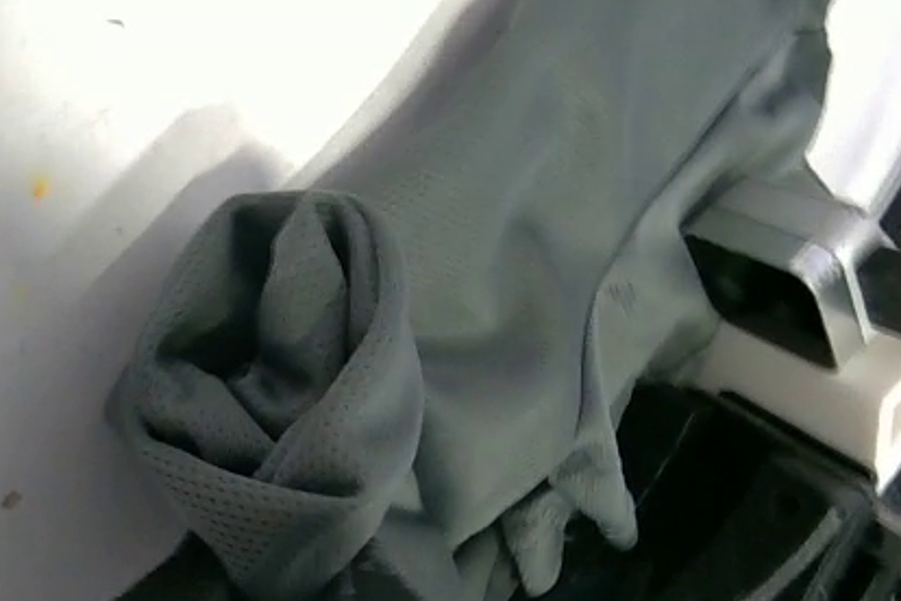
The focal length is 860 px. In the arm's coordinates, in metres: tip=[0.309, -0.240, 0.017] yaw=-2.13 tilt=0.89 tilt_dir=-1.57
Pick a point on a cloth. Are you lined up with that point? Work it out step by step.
Cloth: at (390, 356)
Where the gripper would land if lowered vertically: (259, 492)
Error right in the image ≈ 0.000 m
Error up in the image ≈ 0.036 m
Image right, in the arm's axes = (cos(yaw), sin(yaw)) = (cos(-2.13), sin(-2.13)) = (-0.531, -0.848)
Image up, in the arm's axes = (-sin(yaw), cos(yaw)) = (0.848, -0.531)
Move = error right * image right + error up * image up = 0.000 * (-0.531, -0.848) + 0.036 * (0.848, -0.531) = (0.031, -0.019) m
Goal = tip + move = (0.309, -0.240) + (0.031, -0.019) = (0.340, -0.259) m
Distance to move = sqrt(0.031^2 + (-0.019)^2) = 0.036 m
Lined up (within 0.02 m)? 0.036 >= 0.02, so no
